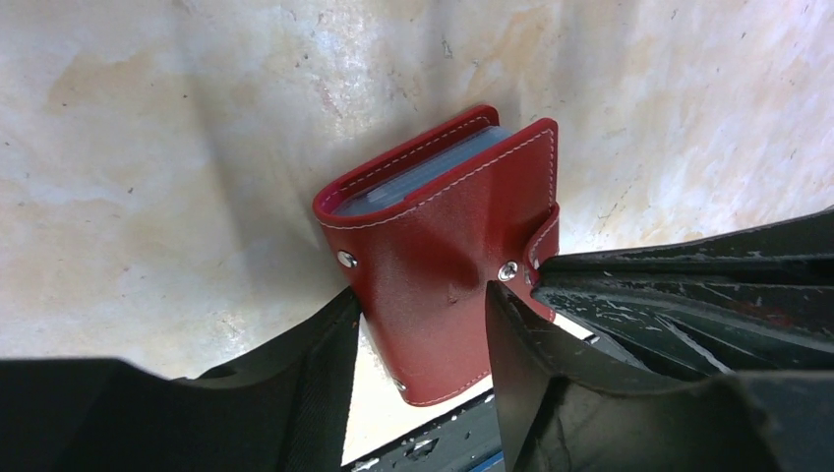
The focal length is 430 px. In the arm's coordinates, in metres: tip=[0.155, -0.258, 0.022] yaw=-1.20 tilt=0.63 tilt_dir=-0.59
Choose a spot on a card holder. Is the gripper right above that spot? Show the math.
Card holder: pixel (433, 246)
Where the gripper would land: (424, 291)
Gap right in the image ~ -0.003 m
Gap up in the image ~ 0.024 m
Image right, in the arm's axes = (cos(yaw), sin(yaw)) = (cos(-1.20), sin(-1.20)) = (0.362, -0.932)
Image up, in the arm's axes = (-sin(yaw), cos(yaw)) = (0.932, 0.362)
Move = gap right * image right + gap up * image up = -0.003 * (0.362, -0.932) + 0.024 * (0.932, 0.362) = (0.021, 0.011) m
New position = tip + move = (0.155, -0.258) + (0.021, 0.011) = (0.176, -0.247) m
Distance to move = sqrt(0.021**2 + 0.011**2) = 0.024 m
Lined up (within 0.02 m)? 0.024 >= 0.02, so no
